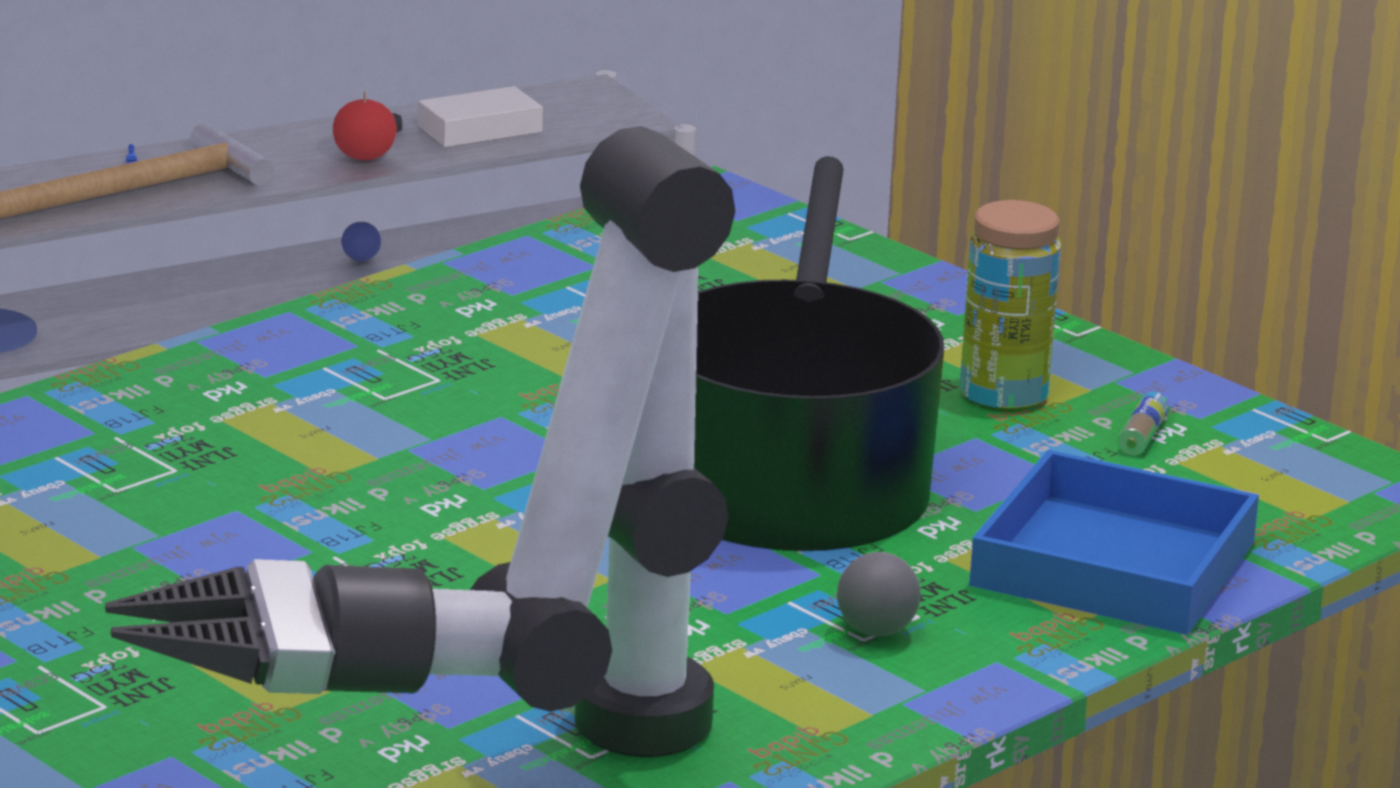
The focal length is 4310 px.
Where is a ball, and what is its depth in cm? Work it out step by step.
Location: (878, 594)
Endpoints: (849, 564), (907, 623)
Size in the image = √((907 − 849)² + (623 − 564)²) = 83 px
Physical size ≈ 5.3 cm
Depth = focal length × physical size / size in the image = 4310 × 5.3 / 83 = 275.2 cm
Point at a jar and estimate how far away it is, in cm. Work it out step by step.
Location: (1010, 306)
Endpoints: (1001, 411), (1018, 200)
Size in the image = √((1018 − 1001)² + (411 − 200)²) = 212 px
Physical size ≈ 15.3 cm
Depth = focal length × physical size / size in the image = 4310 × 15.3 / 212 = 311.1 cm
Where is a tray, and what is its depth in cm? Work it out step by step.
Location: (1114, 541)
Endpoints: (991, 515), (1235, 567)
Size in the image = √((1235 − 991)² + (567 − 515)²) = 249 px
Physical size ≈ 16.6 cm
Depth = focal length × physical size / size in the image = 4310 × 16.6 / 249 = 287.3 cm
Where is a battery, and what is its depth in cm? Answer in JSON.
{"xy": [1143, 423], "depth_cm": 306.2}
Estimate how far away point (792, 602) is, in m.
2.83
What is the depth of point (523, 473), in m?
2.99
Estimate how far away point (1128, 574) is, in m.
2.81
